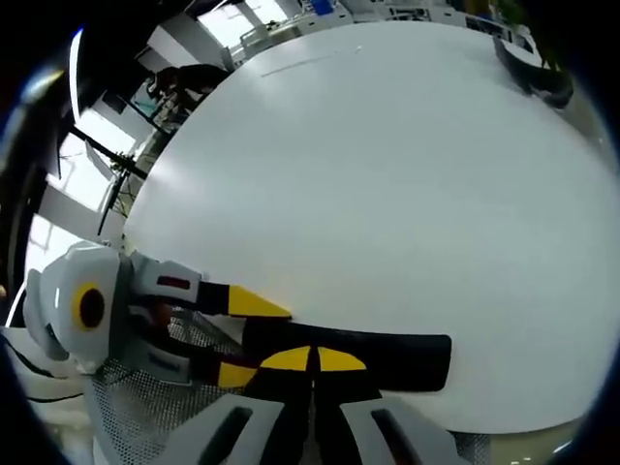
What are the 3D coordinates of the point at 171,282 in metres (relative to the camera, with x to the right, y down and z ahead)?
(-0.084, 0.020, 0.101)

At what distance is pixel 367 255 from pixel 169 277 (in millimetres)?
129

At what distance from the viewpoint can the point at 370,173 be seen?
0.158 m

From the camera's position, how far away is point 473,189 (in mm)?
115

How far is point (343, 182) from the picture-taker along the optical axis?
6.53 inches

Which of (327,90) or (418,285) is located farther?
(327,90)

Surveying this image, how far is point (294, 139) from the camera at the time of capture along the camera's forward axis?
222 millimetres

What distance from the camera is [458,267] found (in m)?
0.103

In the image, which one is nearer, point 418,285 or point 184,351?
point 184,351

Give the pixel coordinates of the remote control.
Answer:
(368,354)

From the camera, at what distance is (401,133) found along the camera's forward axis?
0.162 m

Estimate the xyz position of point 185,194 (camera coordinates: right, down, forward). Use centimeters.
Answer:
(-22.0, -9.5, 29.9)

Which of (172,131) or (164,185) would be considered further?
(172,131)

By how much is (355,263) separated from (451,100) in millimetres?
240

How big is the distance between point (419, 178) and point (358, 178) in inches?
2.02

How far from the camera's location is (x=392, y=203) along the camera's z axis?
0.459 ft

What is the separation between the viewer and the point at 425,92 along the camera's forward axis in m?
0.174

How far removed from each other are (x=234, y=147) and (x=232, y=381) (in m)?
0.311
